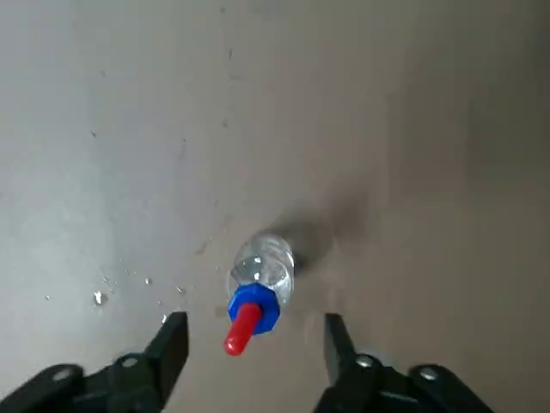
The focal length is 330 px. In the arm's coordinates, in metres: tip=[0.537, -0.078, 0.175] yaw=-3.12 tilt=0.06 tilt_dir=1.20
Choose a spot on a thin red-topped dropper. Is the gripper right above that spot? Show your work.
Thin red-topped dropper: at (249, 314)
Spot straight below the gripper: (271, 241)
Error right in the picture: about -0.010 m
Error up in the picture: about -0.023 m
Picture right, in the arm's axes = (cos(yaw), sin(yaw)) = (cos(-3.12), sin(-3.12)) = (-1.000, -0.022)
Picture up, in the arm's axes = (-sin(yaw), cos(yaw)) = (0.022, -1.000)
Move = error right * picture right + error up * picture up = -0.010 * (-1.000, -0.022) + (-0.023) * (0.022, -1.000) = (0.009, 0.023) m
New position = tip + move = (0.537, -0.078) + (0.009, 0.023) = (0.546, -0.055) m
Distance to move = sqrt(0.009^2 + 0.023^2) = 0.025 m
Lined up (within 0.02 m)? 0.025 >= 0.02, so no
